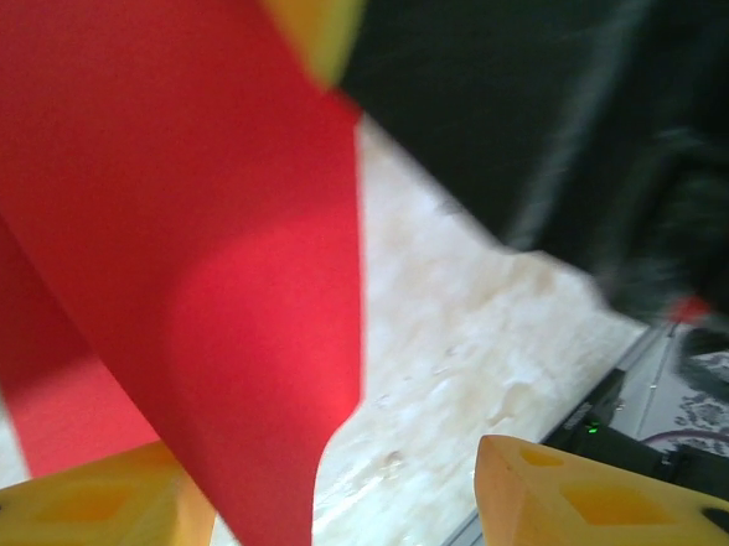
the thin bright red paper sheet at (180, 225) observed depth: 11 centimeters
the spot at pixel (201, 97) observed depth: 10 centimeters
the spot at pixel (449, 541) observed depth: 30 centimeters
